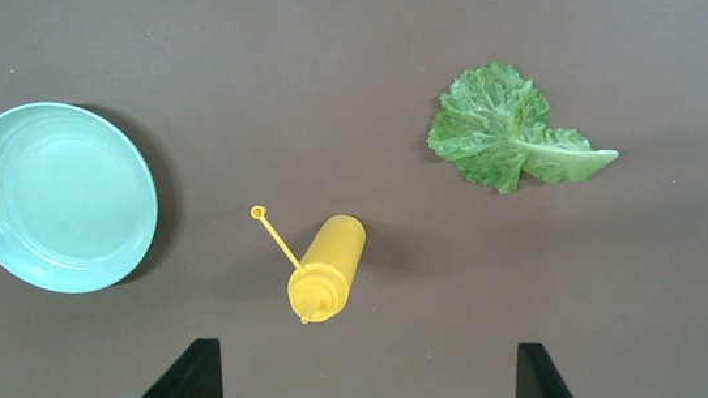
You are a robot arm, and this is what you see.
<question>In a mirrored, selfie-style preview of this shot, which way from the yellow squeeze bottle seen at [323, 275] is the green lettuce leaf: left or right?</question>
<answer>Left</answer>
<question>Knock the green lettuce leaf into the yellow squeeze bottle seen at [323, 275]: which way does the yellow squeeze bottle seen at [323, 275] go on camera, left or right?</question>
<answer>Left</answer>
